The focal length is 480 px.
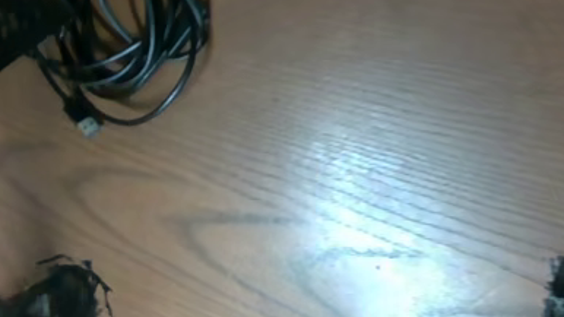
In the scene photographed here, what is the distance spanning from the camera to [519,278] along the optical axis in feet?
0.91

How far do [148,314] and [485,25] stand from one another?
351mm

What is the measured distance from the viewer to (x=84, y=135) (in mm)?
388

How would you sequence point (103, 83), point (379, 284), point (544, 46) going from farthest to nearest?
point (103, 83) → point (379, 284) → point (544, 46)

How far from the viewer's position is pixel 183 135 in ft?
1.14

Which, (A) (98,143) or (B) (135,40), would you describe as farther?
(A) (98,143)

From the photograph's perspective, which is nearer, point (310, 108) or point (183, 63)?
point (310, 108)

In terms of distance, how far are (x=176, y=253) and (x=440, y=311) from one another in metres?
0.20

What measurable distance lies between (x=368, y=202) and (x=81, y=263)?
277 mm

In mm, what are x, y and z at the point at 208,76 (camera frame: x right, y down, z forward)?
(-50, -56, 324)

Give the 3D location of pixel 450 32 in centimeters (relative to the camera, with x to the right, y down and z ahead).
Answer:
(9.3, -6.9, 25.2)

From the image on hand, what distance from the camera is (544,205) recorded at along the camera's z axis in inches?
10.20

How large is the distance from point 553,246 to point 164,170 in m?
0.27

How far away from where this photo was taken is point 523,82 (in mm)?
244

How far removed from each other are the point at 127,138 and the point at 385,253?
21.0cm

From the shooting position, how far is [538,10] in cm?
23.1

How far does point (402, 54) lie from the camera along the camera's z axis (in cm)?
26.7

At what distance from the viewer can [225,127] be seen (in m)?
0.33

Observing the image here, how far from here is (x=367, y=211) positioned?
1.002ft

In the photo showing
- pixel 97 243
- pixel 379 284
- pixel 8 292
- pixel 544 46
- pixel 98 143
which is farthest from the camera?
pixel 8 292

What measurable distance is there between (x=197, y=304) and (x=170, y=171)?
0.11 m

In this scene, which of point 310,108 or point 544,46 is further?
point 310,108

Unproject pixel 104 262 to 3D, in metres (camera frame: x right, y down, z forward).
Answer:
(-0.152, 0.089, 0.424)
